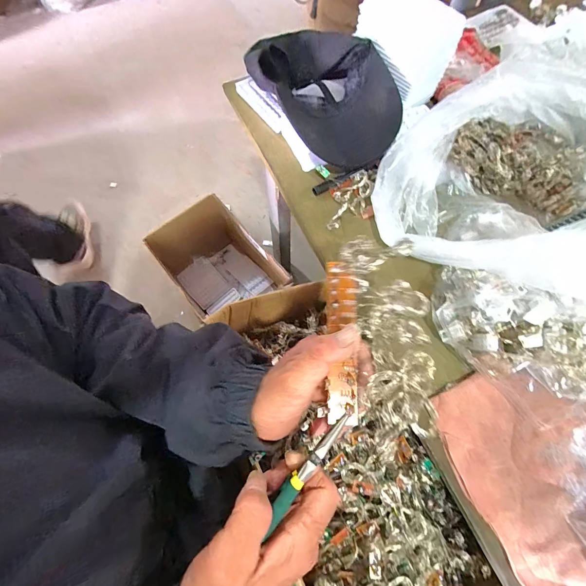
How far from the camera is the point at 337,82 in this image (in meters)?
0.524

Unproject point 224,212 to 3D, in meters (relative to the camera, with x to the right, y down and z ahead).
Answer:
(-0.216, -0.252, 0.975)

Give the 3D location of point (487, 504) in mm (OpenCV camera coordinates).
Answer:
(200, 218, 317)

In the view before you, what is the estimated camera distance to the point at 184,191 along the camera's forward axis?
1.499 m

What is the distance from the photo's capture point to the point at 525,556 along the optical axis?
0.992 feet

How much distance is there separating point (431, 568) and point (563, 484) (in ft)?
0.541

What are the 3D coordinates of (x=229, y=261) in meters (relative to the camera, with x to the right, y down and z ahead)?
(-0.249, -0.123, 1.214)

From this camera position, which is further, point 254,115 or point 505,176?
point 254,115

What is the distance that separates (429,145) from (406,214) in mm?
94

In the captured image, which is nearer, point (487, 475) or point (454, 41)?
point (487, 475)

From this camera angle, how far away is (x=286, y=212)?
0.848 meters

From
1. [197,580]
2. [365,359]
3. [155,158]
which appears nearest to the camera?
[197,580]

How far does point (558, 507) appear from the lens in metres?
0.318

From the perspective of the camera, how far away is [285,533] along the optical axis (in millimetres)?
196

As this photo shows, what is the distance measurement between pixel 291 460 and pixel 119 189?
5.177 feet

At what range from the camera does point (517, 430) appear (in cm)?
34.6

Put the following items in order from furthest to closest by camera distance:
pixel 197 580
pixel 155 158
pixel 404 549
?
pixel 155 158, pixel 404 549, pixel 197 580

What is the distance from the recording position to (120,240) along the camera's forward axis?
4.163ft

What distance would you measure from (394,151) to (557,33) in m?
0.438

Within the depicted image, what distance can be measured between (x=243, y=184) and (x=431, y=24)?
3.587 ft

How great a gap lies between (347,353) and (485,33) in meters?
0.791

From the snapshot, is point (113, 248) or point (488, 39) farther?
point (113, 248)

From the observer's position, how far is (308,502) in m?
0.214
